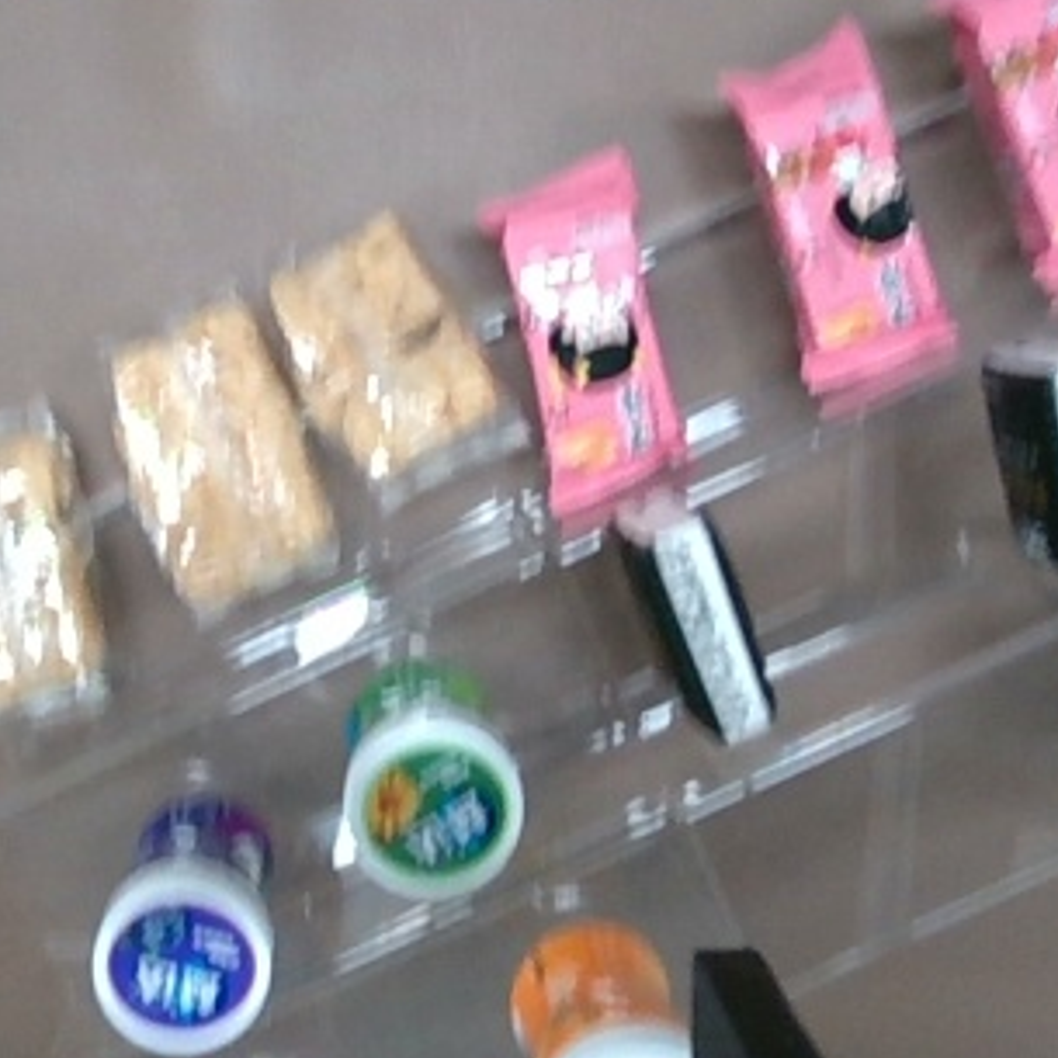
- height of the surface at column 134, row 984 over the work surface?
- approximately 171 mm
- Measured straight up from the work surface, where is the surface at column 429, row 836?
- approximately 169 mm
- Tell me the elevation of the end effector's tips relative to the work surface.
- approximately 410 mm
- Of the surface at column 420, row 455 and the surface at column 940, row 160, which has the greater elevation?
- the surface at column 420, row 455
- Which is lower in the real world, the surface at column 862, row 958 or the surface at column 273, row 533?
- the surface at column 862, row 958
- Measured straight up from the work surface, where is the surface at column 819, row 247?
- approximately 65 mm
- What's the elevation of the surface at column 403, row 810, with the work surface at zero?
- approximately 169 mm
